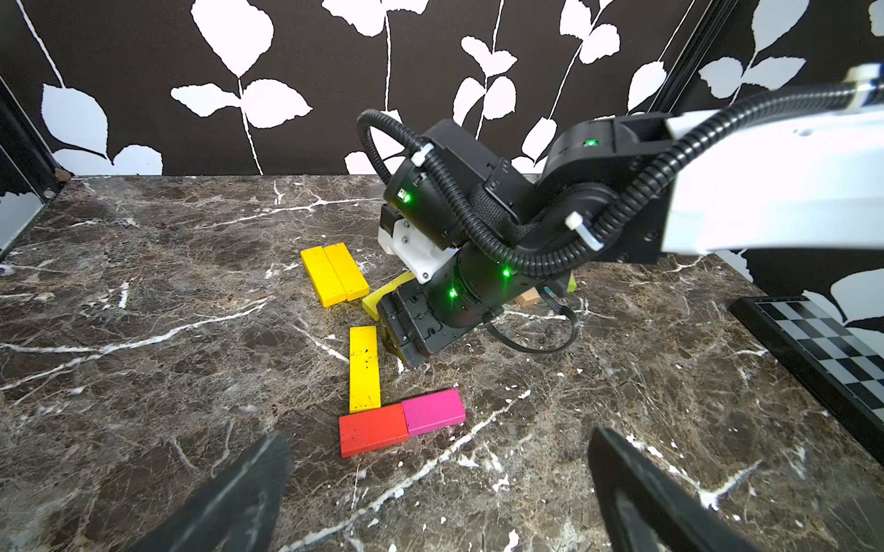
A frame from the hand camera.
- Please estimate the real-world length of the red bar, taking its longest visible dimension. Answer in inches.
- about 2.3 in
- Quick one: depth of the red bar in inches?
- about 11.1 in
